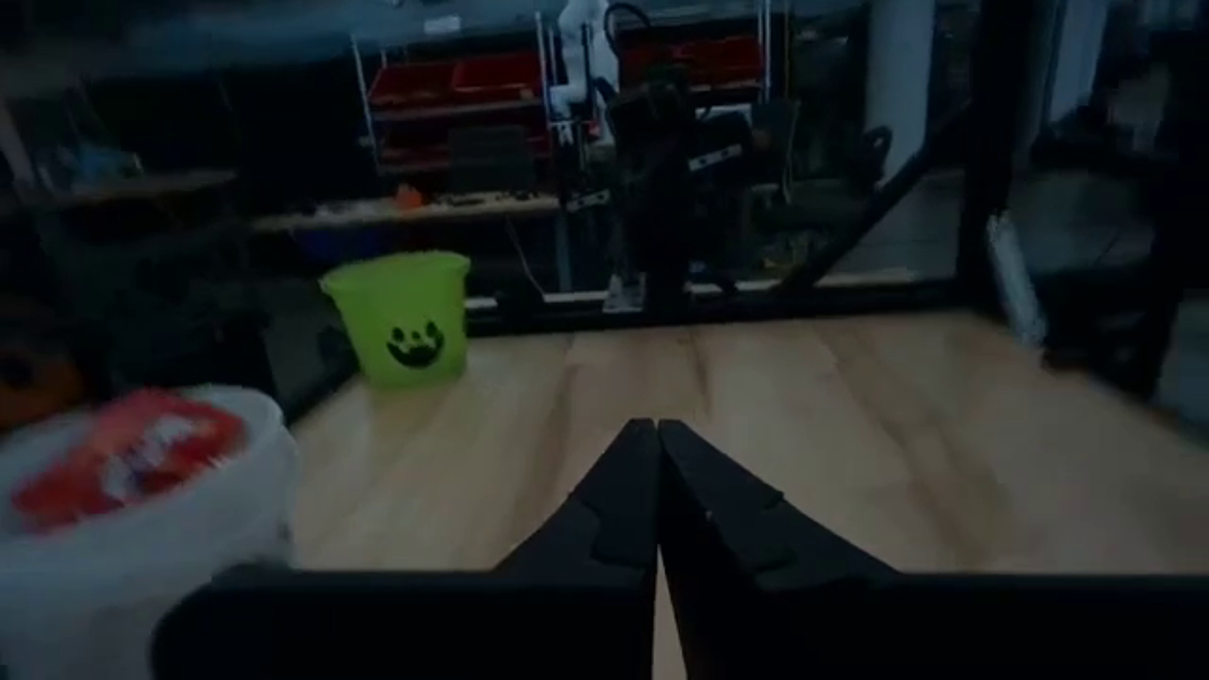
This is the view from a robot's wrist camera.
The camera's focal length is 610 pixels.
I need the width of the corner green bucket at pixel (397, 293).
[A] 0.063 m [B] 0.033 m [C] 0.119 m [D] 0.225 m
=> [C]
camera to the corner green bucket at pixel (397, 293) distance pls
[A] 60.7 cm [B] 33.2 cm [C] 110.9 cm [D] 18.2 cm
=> [A]
